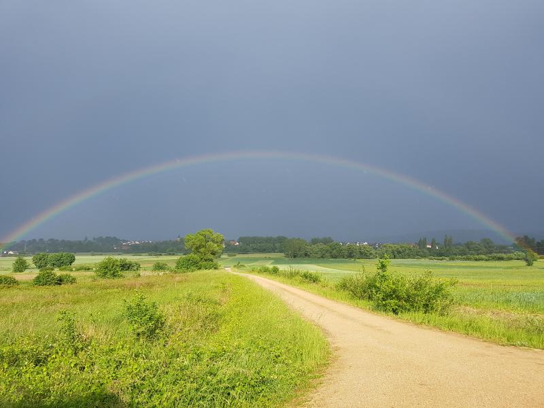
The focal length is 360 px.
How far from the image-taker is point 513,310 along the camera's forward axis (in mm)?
20656

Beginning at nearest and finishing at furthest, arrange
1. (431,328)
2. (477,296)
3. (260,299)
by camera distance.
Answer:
(431,328), (260,299), (477,296)

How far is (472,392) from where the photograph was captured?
666 centimetres

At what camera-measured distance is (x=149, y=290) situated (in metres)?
31.6

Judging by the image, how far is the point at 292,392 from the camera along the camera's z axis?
7047mm

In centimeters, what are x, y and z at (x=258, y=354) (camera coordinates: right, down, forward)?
(-31, 334, 795)

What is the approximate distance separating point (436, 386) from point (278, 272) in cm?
5675

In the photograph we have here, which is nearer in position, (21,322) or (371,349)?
(371,349)

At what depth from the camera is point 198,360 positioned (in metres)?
7.47

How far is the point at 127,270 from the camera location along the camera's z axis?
7244 cm

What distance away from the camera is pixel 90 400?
580cm

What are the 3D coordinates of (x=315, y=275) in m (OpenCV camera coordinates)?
(5.40, 8.88, 44.88)

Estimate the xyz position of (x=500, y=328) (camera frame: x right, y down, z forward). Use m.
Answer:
(7.81, 4.24, 12.26)

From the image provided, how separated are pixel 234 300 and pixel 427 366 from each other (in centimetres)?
1317

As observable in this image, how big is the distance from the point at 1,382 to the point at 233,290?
21725mm

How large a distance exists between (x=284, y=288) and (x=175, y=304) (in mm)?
17358

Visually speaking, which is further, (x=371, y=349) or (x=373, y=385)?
(x=371, y=349)

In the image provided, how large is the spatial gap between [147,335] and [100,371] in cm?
427

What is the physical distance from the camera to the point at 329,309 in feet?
63.3

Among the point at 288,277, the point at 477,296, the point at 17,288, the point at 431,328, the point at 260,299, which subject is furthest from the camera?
the point at 288,277

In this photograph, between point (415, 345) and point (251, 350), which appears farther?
point (415, 345)

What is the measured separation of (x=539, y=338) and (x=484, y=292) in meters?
22.2

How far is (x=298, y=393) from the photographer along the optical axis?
711 centimetres
